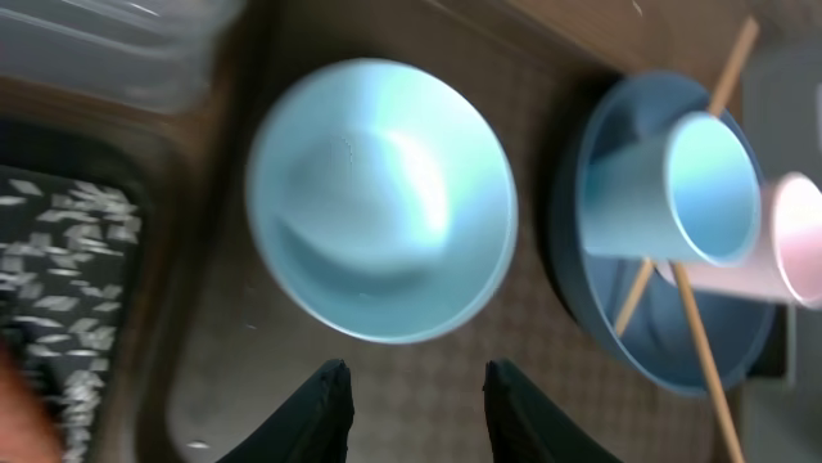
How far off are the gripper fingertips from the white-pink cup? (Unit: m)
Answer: About 0.247 metres straight-line.
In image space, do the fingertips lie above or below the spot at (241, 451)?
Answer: In the image, the fingertips are above the spot at (241, 451).
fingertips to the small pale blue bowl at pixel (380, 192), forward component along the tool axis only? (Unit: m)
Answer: Looks like 0.139 metres.
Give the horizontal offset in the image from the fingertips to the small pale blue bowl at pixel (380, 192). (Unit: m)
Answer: 0.017 metres to the left.
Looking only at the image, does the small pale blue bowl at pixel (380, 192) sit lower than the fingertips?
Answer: No.
